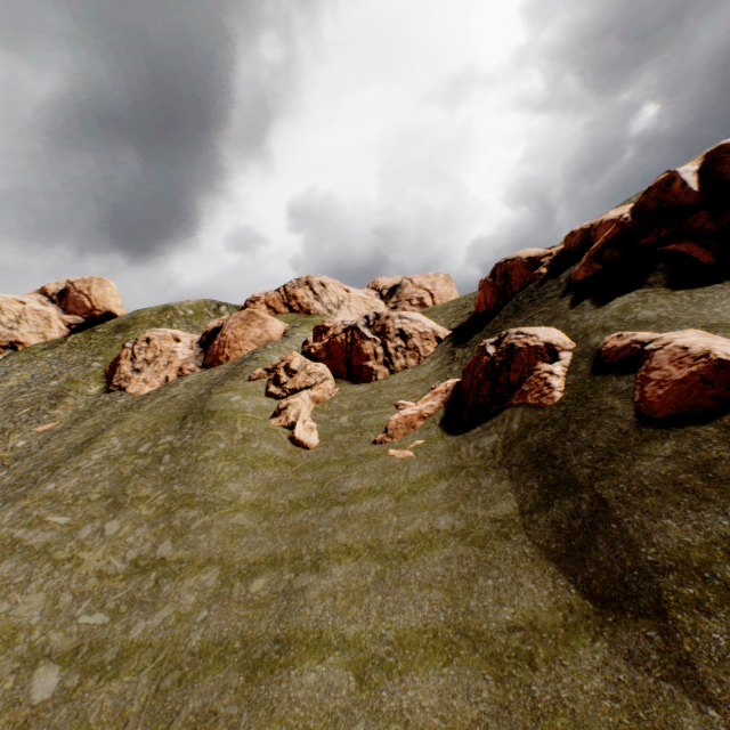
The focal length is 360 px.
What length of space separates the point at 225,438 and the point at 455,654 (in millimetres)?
17387

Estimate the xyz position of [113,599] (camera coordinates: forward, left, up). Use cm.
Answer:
(1359, 937, -873)

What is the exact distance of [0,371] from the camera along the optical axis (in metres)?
53.9

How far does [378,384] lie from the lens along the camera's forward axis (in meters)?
28.1

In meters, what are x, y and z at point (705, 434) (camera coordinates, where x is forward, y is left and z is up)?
(8.50, -7.93, -1.61)

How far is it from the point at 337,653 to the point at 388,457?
8946mm

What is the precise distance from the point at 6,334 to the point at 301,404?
66.3 m

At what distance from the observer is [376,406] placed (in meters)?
23.9

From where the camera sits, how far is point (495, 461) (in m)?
13.0

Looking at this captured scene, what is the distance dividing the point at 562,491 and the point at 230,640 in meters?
10.2

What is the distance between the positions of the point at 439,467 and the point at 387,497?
95.2 inches

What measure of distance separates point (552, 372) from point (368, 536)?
30.6ft

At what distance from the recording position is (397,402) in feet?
76.8

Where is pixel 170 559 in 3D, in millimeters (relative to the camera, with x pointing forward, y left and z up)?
(14641, 7801, -7801)

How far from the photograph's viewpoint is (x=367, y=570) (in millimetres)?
11008

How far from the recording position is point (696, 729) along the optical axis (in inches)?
208

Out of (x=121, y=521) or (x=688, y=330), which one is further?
(x=121, y=521)

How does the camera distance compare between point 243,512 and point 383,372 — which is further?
point 383,372

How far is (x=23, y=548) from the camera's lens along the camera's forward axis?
1703cm

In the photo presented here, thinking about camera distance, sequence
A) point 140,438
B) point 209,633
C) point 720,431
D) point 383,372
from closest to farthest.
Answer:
1. point 720,431
2. point 209,633
3. point 140,438
4. point 383,372

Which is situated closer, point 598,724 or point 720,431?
point 598,724

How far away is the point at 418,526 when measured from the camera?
1201cm

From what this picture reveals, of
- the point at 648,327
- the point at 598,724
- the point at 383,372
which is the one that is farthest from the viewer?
the point at 383,372
